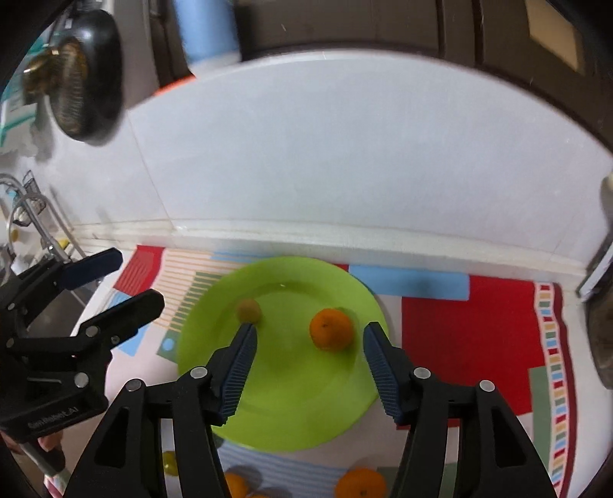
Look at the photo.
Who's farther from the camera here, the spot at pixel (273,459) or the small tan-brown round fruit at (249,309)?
The small tan-brown round fruit at (249,309).
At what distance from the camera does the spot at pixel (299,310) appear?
Roughly 256 mm.
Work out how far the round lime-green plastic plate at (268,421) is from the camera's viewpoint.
Roughly 172 mm.
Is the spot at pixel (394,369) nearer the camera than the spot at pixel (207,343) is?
Yep.
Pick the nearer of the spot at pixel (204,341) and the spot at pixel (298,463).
The spot at pixel (298,463).
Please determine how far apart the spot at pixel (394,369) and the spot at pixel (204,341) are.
Roughly 215 mm.
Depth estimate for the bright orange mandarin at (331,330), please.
Roughly 205 mm.
